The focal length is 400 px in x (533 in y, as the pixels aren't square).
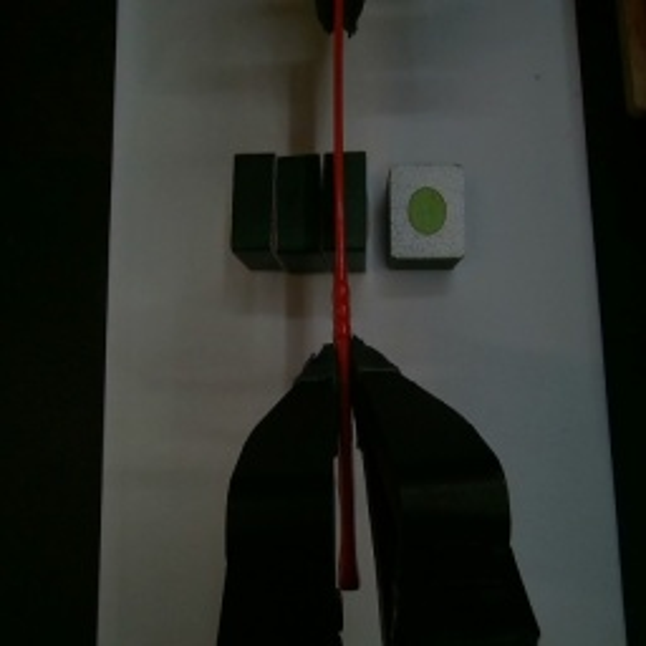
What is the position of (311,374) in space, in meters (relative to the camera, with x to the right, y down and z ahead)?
(-0.004, 0.011, 0.112)

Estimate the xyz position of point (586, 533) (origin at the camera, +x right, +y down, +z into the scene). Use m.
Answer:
(0.134, 0.080, 0.200)

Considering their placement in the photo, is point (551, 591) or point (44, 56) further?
point (44, 56)

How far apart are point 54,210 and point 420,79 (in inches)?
9.12

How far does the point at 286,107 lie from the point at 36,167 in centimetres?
16.1

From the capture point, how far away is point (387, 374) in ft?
0.356

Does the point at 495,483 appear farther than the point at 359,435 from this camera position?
No

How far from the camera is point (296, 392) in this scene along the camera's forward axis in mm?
104

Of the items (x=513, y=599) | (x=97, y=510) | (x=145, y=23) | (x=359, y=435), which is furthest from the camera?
(x=145, y=23)

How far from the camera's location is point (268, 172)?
0.651 ft

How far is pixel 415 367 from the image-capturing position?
21.5cm

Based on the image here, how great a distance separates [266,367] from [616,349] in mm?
188

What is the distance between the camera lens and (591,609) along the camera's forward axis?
0.645ft

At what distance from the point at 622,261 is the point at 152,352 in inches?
10.38

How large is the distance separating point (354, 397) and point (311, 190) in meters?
0.105

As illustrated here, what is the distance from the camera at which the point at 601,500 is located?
201 millimetres

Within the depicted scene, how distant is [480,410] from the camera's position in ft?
0.690

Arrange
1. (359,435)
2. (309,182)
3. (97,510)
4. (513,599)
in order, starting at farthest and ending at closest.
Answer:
1. (97,510)
2. (309,182)
3. (359,435)
4. (513,599)

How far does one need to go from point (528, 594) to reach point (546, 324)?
0.105m

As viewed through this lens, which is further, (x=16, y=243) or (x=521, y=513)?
(x=16, y=243)

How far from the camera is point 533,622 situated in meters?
0.063

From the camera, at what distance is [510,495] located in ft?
0.672

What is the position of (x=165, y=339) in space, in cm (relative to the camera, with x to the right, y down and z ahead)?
(-9.3, 0.7, 22.9)
